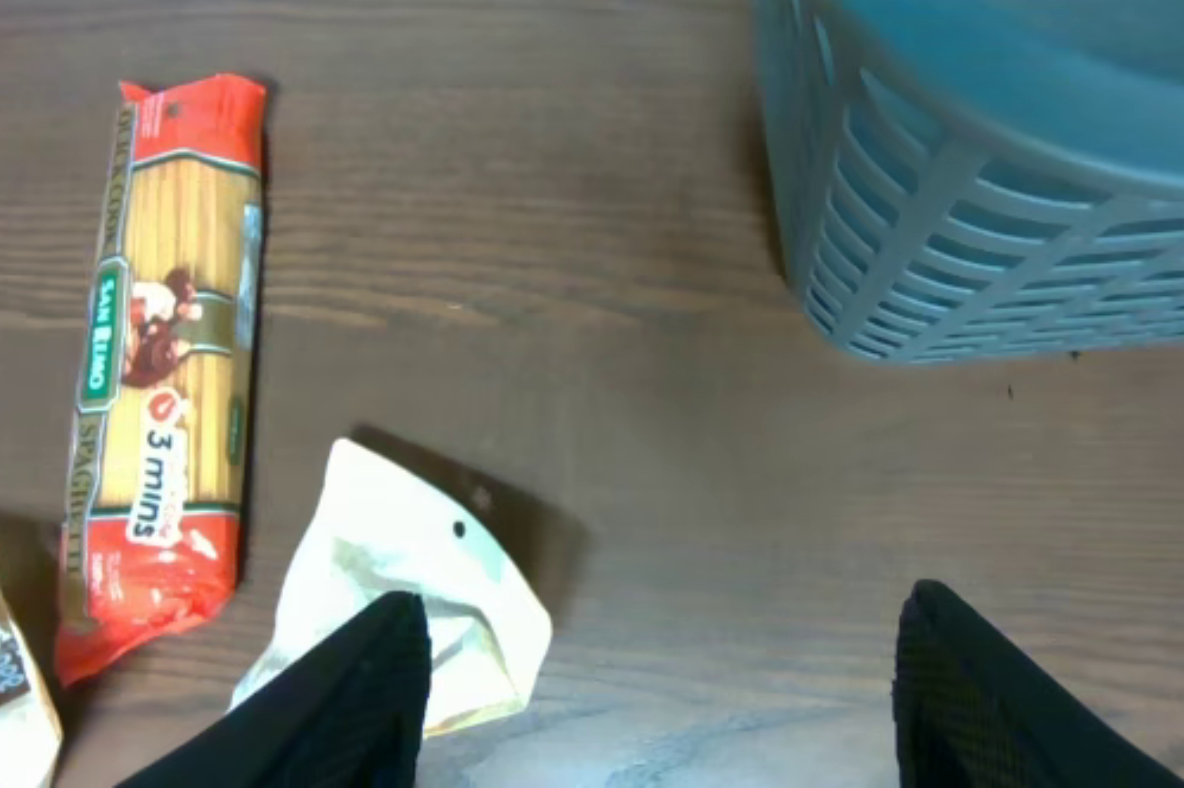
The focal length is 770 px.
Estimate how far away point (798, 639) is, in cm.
35.1
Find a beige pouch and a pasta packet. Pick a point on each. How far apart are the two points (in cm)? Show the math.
Beige pouch: pixel (395, 539), depth ≈ 35.5 cm
Pasta packet: pixel (164, 385), depth ≈ 36.5 cm
Gap across the image ≈ 13.4 cm
Depth gap = 36.5 − 35.5 = 1.0 cm
Total distance = √(gap across the image² + depth gap²) = √(13.4² + 1.0²) = 13.4 cm
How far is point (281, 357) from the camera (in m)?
0.402
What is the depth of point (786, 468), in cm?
37.2
